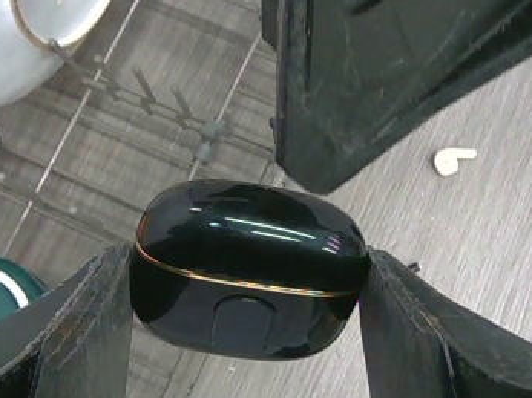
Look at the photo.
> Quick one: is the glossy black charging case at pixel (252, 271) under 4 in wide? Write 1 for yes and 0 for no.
1
